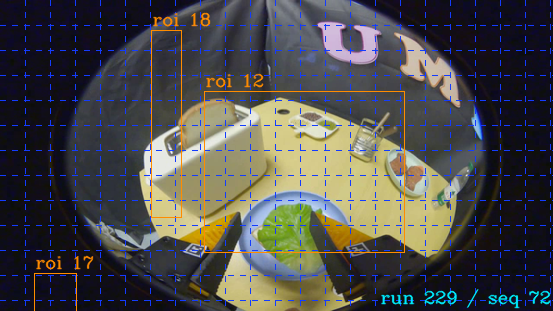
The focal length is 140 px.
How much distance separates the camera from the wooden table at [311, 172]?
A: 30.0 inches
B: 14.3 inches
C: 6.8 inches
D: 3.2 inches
B: 14.3 inches

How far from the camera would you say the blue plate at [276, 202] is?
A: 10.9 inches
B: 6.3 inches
A: 10.9 inches

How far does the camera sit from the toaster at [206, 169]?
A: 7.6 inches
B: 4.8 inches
A: 7.6 inches

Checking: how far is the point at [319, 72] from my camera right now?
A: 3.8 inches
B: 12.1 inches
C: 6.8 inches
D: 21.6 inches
D: 21.6 inches

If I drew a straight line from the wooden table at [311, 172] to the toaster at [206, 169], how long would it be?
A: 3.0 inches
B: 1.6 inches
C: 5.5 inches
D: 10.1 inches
D: 10.1 inches

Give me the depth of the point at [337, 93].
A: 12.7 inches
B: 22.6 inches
B: 22.6 inches

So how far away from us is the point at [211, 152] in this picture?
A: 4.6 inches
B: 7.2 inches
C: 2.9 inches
B: 7.2 inches

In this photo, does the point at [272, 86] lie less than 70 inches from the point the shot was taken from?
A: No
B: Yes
B: Yes

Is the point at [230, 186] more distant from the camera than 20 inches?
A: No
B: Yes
A: No

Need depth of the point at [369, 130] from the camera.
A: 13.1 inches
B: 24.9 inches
A: 13.1 inches

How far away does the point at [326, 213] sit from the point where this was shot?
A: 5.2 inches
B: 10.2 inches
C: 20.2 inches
B: 10.2 inches

